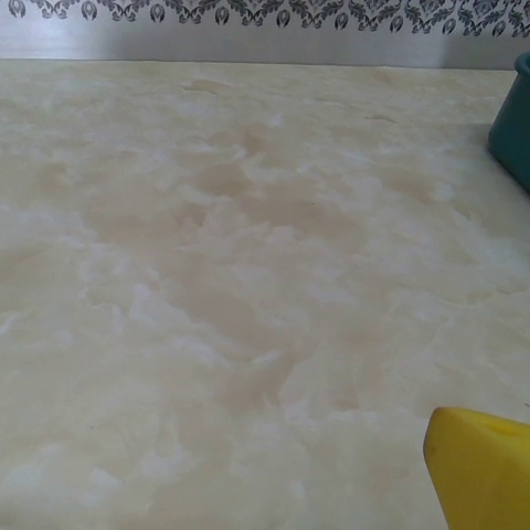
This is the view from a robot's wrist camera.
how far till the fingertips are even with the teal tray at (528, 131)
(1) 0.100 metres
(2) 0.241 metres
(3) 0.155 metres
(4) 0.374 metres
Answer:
2
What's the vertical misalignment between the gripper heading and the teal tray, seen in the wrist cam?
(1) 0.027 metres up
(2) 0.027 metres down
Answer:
1
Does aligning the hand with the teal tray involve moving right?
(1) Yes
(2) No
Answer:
1
